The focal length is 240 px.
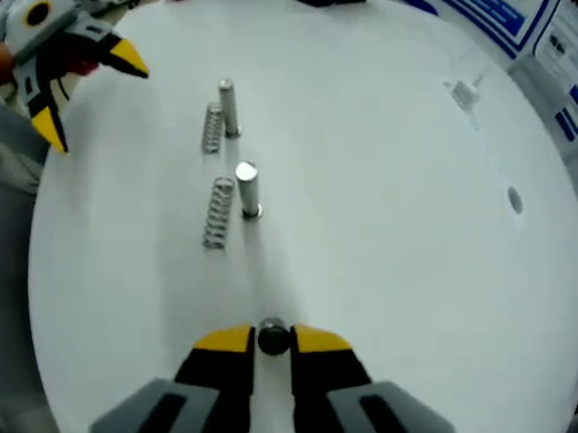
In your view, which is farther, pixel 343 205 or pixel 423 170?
pixel 423 170

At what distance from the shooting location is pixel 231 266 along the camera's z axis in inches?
6.36

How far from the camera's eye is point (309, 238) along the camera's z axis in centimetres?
17.5

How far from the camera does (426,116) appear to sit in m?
0.247

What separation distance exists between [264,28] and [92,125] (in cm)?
28.4

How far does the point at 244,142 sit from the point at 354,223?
0.115 m

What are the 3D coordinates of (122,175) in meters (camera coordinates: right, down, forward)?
(-0.149, -0.036, 0.177)

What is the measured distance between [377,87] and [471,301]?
260mm

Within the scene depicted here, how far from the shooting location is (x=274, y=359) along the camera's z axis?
14.2 cm

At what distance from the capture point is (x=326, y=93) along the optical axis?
0.236 metres

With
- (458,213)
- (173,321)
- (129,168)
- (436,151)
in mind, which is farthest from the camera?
(436,151)

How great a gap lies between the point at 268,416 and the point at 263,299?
0.291 feet

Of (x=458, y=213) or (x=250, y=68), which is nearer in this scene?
(x=458, y=213)

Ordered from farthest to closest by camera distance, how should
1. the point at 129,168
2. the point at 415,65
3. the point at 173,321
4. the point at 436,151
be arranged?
the point at 415,65
the point at 436,151
the point at 129,168
the point at 173,321

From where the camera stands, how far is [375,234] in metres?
0.182

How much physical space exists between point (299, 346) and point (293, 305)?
76 millimetres

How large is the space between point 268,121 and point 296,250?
0.398ft

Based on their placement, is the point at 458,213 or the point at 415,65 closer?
the point at 458,213

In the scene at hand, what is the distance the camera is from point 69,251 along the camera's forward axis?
145 mm

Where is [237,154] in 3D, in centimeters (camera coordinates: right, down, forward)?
(-4.3, -5.3, 19.5)

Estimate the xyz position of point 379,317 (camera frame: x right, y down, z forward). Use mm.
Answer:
(67, 75, 159)

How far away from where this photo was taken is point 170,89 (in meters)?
0.220

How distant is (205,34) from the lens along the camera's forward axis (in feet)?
0.896
